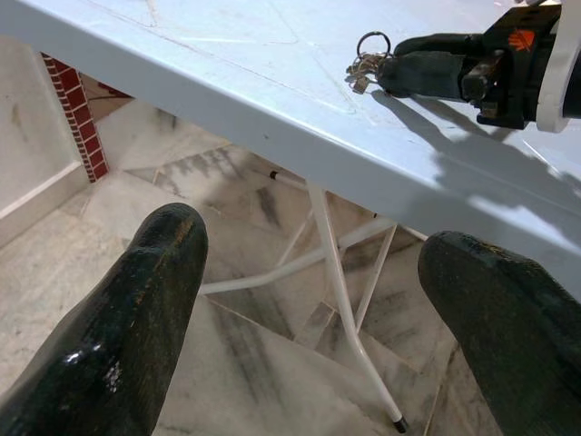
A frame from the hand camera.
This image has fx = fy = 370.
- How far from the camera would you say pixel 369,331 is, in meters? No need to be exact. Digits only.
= 0.92
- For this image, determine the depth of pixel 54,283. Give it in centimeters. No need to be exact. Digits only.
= 86
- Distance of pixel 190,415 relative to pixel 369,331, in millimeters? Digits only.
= 450
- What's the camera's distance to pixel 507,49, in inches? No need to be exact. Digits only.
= 8
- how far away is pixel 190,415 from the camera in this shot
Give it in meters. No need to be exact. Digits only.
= 0.76
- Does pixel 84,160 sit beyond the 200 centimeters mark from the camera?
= No.
